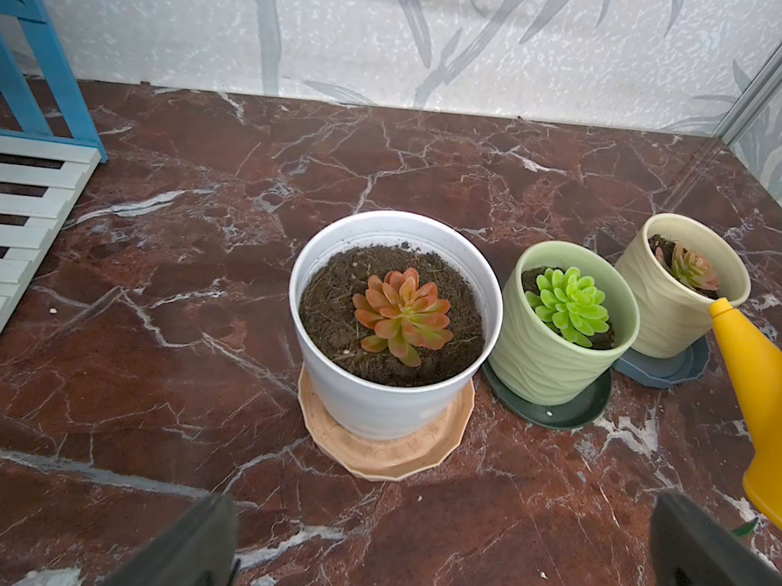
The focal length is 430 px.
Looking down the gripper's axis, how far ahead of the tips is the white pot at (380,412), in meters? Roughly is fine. 0.12 meters
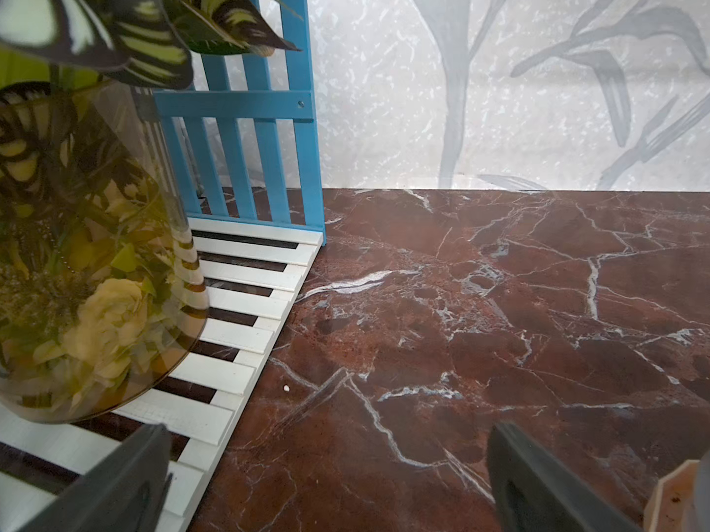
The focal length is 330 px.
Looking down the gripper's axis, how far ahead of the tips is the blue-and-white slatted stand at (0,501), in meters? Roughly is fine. 0.04 meters
